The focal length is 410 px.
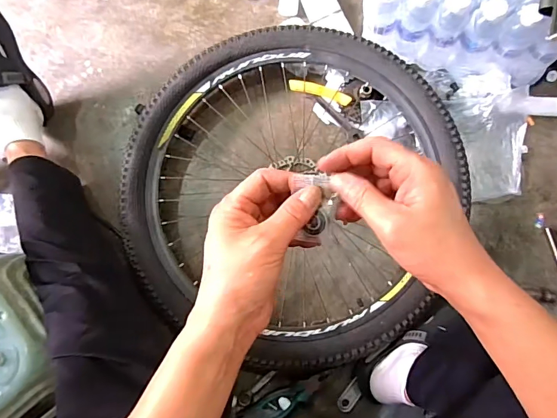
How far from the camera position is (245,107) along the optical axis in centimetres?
89.0

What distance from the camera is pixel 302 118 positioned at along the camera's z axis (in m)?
0.841

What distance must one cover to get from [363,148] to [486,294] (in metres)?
0.137

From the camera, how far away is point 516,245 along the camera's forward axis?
80.3 cm

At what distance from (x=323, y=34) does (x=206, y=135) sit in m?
0.317

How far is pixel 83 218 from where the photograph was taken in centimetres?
77.3

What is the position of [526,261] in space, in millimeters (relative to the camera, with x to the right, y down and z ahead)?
(498, 105, 797)

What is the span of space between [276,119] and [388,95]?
240 millimetres

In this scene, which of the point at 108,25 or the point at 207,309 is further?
the point at 108,25

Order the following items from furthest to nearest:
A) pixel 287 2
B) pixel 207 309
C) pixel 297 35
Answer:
pixel 287 2 > pixel 297 35 > pixel 207 309

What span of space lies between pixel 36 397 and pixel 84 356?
5.86 inches

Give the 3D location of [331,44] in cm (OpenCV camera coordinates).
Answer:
(10.5, -32.7, 81.5)

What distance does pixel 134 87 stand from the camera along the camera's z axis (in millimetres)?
922

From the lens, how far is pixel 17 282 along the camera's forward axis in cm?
68.3

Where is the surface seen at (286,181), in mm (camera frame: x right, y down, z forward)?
(7, -23, 340)

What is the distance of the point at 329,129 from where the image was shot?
0.874 metres

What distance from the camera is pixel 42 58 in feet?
3.153

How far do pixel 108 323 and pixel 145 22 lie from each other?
2.205 ft

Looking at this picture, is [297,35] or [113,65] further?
[113,65]

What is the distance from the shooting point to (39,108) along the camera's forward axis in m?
0.873

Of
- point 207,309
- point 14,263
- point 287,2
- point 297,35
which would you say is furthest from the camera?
point 287,2

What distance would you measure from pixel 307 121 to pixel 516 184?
438 millimetres

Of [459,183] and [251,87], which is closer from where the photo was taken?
[459,183]
